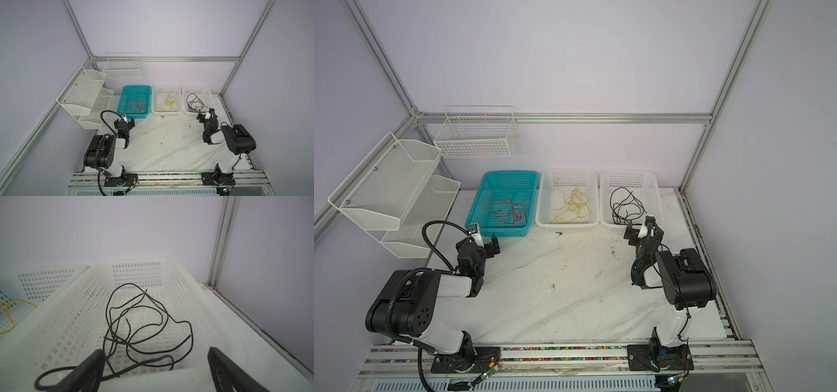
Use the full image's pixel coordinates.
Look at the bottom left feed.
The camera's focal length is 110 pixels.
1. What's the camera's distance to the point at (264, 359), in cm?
The point at (264, 359) sits about 19.8 cm away.
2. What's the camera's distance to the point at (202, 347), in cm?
The point at (202, 347) sits about 16.2 cm away.
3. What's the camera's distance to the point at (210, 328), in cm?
The point at (210, 328) sits about 15.3 cm away.
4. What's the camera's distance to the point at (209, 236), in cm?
The point at (209, 236) sits about 39.2 cm away.
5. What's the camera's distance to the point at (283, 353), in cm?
The point at (283, 353) sits about 22.3 cm away.
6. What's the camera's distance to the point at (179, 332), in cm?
The point at (179, 332) sits about 24.1 cm away.
